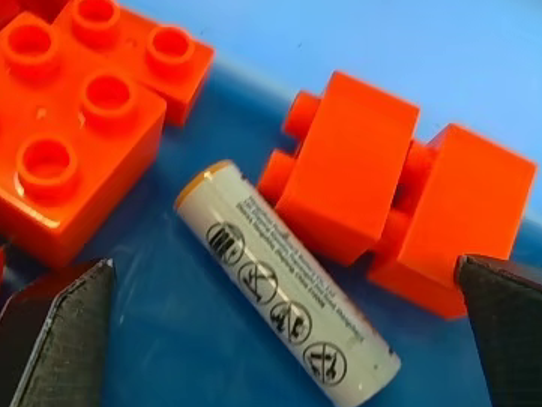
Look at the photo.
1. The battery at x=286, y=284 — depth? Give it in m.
0.102
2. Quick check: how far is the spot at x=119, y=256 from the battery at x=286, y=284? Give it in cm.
3.1
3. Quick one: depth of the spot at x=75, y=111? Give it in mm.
97
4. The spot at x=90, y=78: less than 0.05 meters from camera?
No
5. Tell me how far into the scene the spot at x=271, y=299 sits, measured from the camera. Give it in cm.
10.2
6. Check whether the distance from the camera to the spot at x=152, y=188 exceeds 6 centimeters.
Yes
